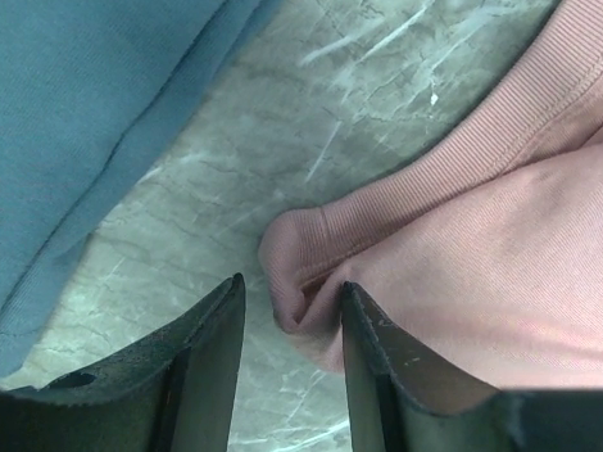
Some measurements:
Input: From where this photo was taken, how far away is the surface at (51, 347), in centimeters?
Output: 16.8cm
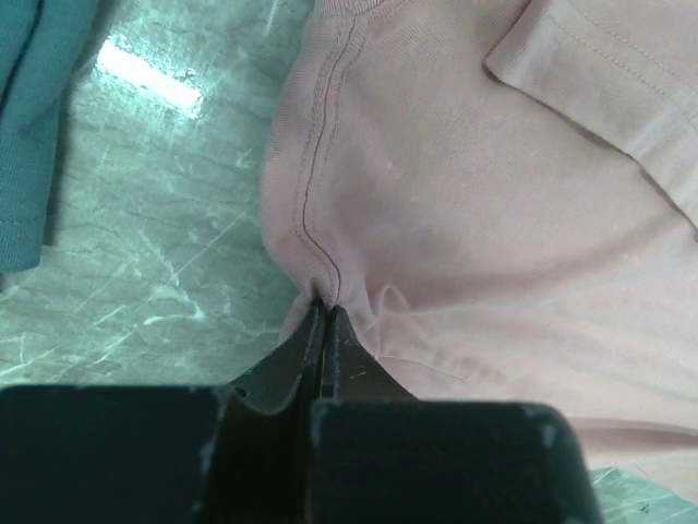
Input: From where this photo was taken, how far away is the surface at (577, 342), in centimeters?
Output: 22.1cm
